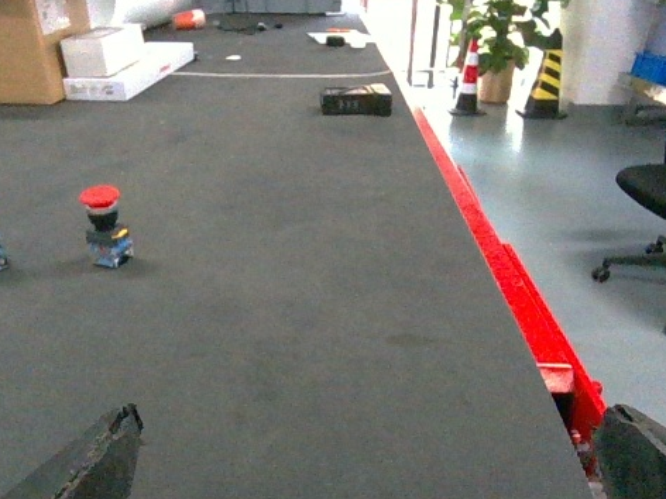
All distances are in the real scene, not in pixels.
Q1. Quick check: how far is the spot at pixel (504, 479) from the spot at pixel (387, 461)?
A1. around 7.6 centimetres

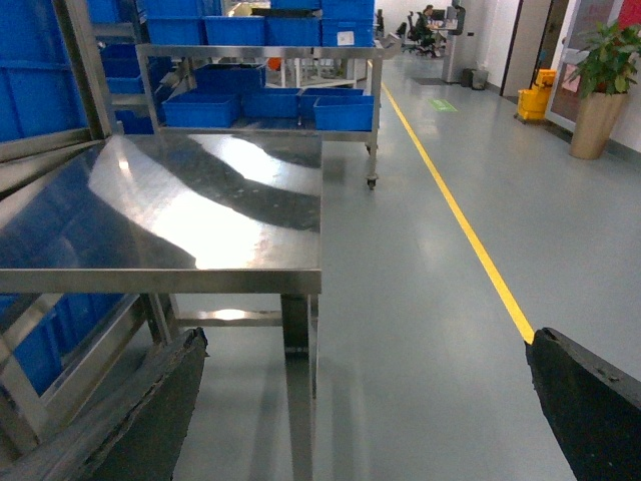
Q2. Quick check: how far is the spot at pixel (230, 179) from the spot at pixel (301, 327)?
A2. around 35.7 centimetres

